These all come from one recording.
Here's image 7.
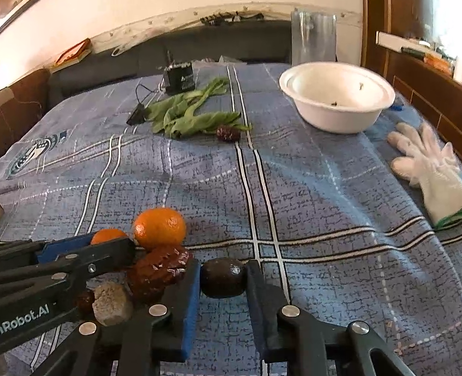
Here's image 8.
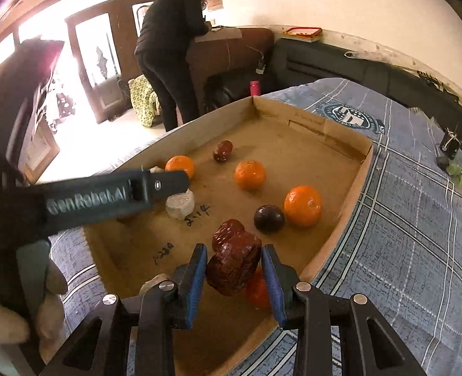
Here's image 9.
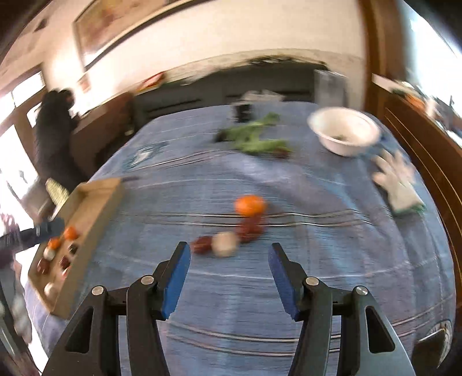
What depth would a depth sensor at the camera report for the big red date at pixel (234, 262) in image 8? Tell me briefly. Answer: Approximately 10.4 centimetres.
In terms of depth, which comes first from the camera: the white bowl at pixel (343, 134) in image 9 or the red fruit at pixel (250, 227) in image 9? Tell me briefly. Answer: The red fruit is nearer.
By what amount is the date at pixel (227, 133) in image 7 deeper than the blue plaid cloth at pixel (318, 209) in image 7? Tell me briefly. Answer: 9.3 centimetres.
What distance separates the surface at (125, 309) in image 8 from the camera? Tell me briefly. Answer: Approximately 6.0 centimetres.
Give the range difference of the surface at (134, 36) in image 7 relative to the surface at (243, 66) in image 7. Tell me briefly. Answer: Around 61.2 centimetres deeper.
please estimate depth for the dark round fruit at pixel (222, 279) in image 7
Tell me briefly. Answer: The camera is 11.9 centimetres from the dark round fruit at pixel (222, 279) in image 7.
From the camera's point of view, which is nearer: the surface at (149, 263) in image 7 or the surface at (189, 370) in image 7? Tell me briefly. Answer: It looks like the surface at (189, 370) in image 7 is nearer.
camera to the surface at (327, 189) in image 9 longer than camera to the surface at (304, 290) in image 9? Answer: Yep
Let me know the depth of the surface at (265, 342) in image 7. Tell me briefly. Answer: Around 6.5 centimetres.
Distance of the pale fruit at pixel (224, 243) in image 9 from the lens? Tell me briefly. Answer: It's about 20.7 centimetres away.
